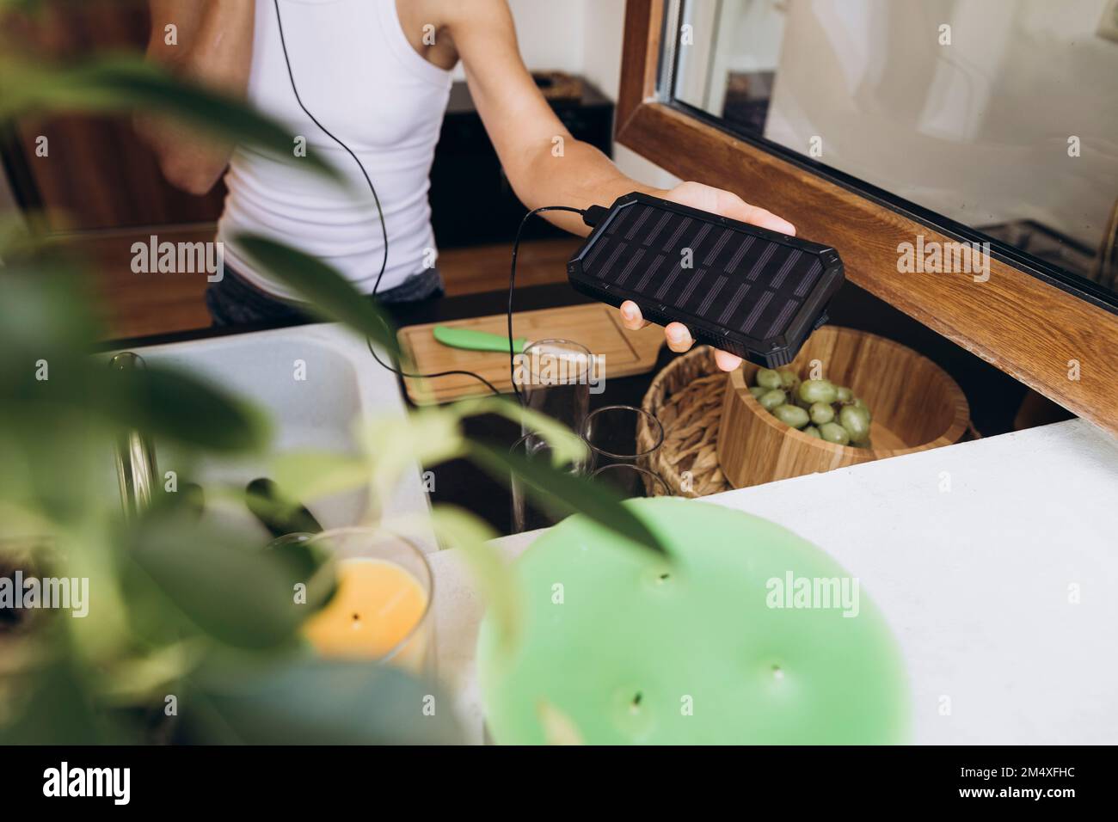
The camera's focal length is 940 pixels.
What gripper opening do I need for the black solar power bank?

3.2 in

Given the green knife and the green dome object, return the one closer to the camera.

The green dome object

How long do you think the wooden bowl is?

7.4 in

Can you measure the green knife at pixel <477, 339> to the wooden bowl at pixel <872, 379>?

14.8 in

